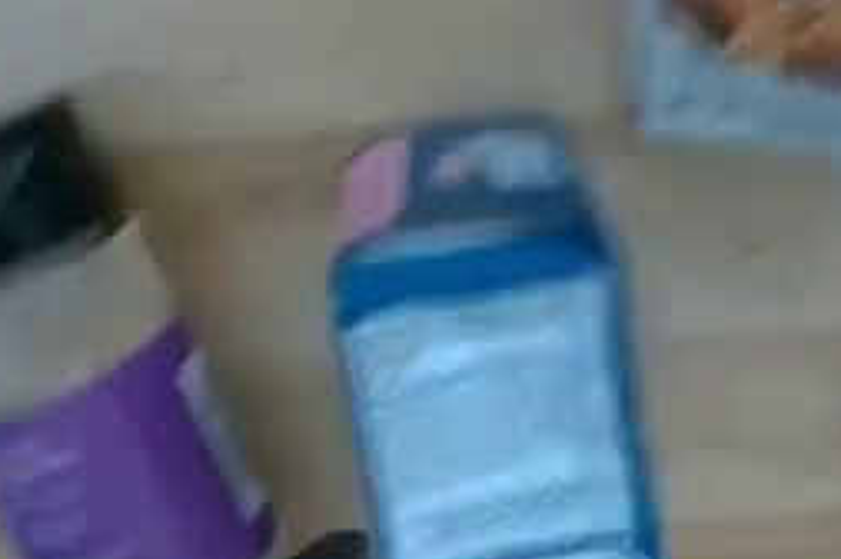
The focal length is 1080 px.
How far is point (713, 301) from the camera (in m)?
0.222
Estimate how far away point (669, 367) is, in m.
0.229
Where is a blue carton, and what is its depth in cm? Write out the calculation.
Location: (496, 550)
Edges: (371, 528), (654, 488)
Span in pixels = sqrt((654 - 371)^2 + (528 - 488)^2) = 286 px
Real span ≈ 4.2 cm
Depth = focal length * real span / span in pixels = 1080 * 4.2 / 286 = 15.9 cm
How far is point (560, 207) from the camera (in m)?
0.147
